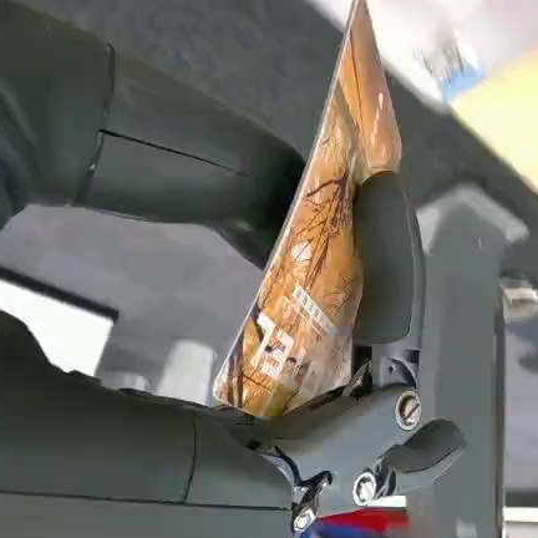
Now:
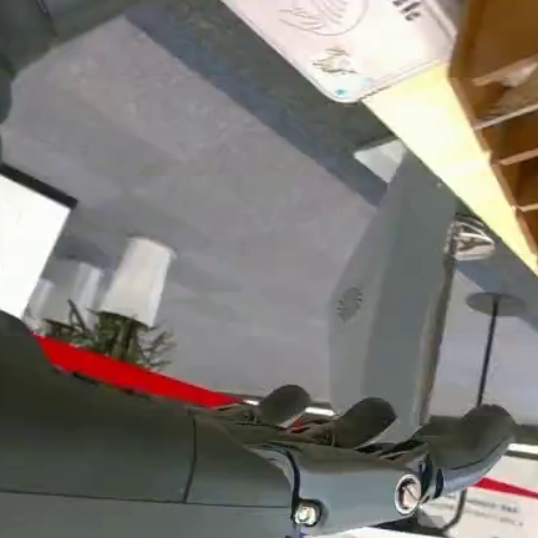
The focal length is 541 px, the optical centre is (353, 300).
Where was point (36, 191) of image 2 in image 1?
[81, 307]
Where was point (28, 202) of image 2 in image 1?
[74, 318]
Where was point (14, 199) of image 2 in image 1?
[61, 317]
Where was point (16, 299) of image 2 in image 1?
hidden
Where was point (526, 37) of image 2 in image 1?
out of view
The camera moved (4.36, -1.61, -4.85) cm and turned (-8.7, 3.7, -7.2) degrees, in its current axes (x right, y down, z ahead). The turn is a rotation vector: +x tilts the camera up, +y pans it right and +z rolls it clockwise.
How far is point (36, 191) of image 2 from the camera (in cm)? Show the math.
Same point in image 1: (81, 307)
Lens distortion: small
Corrected for the turn = (81, 307) rotated by (8.7, -3.7, 7.2) degrees = (38, 185)
Disparity in y = 185 − 191 = -6 px, too small to triangulate
Depth by eye ≈ 249.5 cm
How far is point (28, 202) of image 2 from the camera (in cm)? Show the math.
Same point in image 1: (74, 318)
Lens distortion: small
Corrected for the turn = (74, 318) rotated by (8.7, -3.7, 7.2) degrees = (30, 196)
Disparity in y = 196 − 202 = -6 px, too small to triangulate
Depth by eye ≈ 246.6 cm
